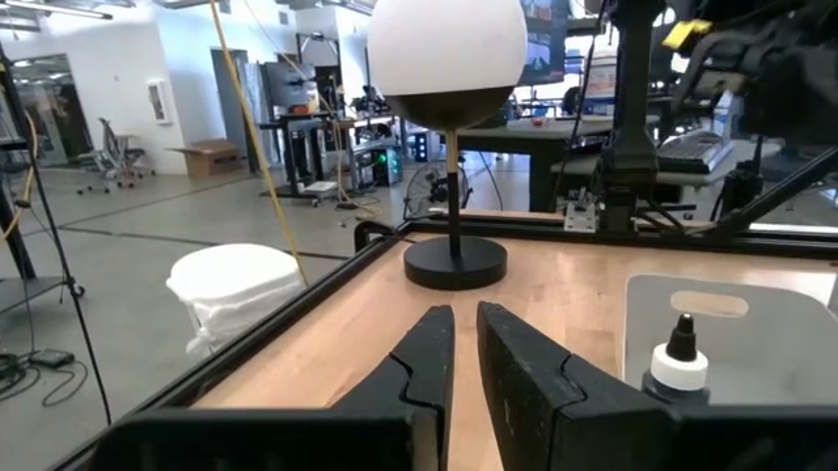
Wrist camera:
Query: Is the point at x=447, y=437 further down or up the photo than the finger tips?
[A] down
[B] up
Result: [A]
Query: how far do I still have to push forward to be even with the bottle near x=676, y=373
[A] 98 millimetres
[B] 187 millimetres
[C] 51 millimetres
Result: [A]
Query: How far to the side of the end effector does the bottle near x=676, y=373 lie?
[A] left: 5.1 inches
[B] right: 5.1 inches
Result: [B]
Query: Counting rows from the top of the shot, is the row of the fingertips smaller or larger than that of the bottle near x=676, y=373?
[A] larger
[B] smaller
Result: [B]
